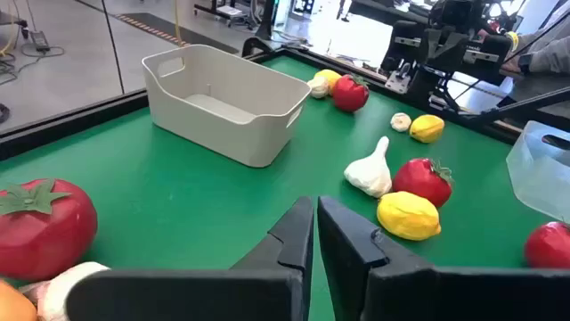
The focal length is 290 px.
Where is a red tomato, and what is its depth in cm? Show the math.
Pixel: (351, 89)
Edge pixels: (333, 89), (367, 99)
Size in pixels = sqrt((367 - 333)**2 + (99 - 89)**2) = 35 px
Actual size ~ 6.8 cm
Depth = focal length * actual size / size in pixels = 290 * 6.8 / 35 = 56.3 cm
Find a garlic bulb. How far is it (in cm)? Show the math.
Pixel: (367, 172)
Edge pixels: (366, 157), (390, 187)
Size in pixels = sqrt((390 - 366)**2 + (187 - 157)**2) = 38 px
Actual size ~ 4.8 cm
Depth = focal length * actual size / size in pixels = 290 * 4.8 / 38 = 36.6 cm
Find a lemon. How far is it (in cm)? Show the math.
Pixel: (408, 215)
Edge pixels: (379, 206), (440, 226)
Size in pixels = sqrt((440 - 379)**2 + (226 - 206)**2) = 64 px
Actual size ~ 6.7 cm
Depth = focal length * actual size / size in pixels = 290 * 6.7 / 64 = 30.4 cm
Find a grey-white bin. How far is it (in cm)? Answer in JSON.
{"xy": [224, 102], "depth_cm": 47.8}
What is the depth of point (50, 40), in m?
2.49
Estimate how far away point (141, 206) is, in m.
0.28
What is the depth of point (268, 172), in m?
0.37
